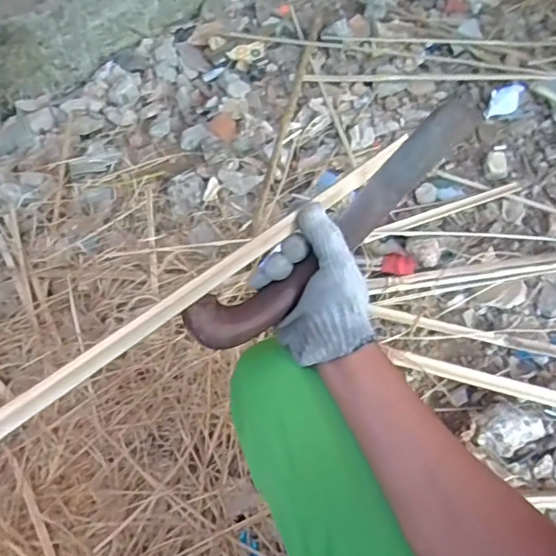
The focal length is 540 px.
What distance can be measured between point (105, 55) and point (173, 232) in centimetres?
75.3

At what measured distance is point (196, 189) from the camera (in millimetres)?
1260

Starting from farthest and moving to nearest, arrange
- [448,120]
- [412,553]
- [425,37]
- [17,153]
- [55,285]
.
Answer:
[425,37] > [17,153] > [55,285] > [448,120] > [412,553]

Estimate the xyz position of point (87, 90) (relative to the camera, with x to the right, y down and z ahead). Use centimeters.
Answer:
(-53.4, -52.8, 152.5)

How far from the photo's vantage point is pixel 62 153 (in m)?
1.36

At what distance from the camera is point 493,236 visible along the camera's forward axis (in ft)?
3.61

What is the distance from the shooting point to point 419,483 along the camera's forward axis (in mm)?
418

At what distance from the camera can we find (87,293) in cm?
110.0

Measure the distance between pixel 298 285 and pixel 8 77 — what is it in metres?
1.28

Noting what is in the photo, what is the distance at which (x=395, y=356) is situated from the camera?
0.92m

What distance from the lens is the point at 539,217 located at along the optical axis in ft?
3.61

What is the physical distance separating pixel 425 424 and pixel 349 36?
54.16 inches

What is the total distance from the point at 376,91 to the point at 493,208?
49.6 centimetres

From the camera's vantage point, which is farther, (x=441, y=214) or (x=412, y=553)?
(x=441, y=214)

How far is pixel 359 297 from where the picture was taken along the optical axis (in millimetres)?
471

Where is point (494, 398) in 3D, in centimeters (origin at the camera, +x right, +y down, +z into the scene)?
(36.4, 20.3, 89.0)

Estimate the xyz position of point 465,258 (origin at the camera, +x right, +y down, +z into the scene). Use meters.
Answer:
(0.368, -0.038, 1.042)

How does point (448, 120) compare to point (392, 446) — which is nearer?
point (392, 446)

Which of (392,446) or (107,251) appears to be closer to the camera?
(392,446)

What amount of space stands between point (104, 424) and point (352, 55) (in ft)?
4.01

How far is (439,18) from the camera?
169.7 cm

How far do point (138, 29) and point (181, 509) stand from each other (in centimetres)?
141.6

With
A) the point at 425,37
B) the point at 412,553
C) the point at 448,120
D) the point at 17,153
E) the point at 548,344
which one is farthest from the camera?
the point at 425,37
